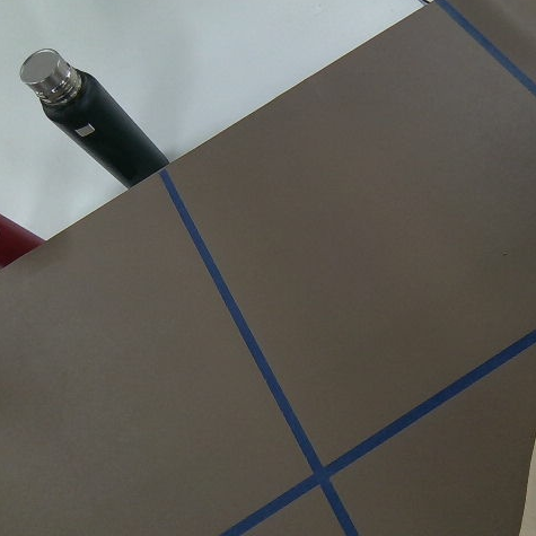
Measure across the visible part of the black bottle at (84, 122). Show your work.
True size ≈ 6.5 cm
Edge pixels: (71, 136), (110, 97)
Size in the image = √((110 − 71)² + (136 − 97)²) = 55 px
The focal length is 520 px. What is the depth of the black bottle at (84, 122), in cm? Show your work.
Distance = focal length × true size ÷ size in the image = 520 × 6.5 ÷ 55 = 61.5 cm
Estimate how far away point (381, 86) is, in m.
0.618
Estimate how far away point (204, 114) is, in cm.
79.5
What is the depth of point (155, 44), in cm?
87.7
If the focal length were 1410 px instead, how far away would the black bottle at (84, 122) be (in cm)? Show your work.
Distance = focal length × true size ÷ size in the image = 1410 × 6.5 ÷ 55 = 166.6 cm
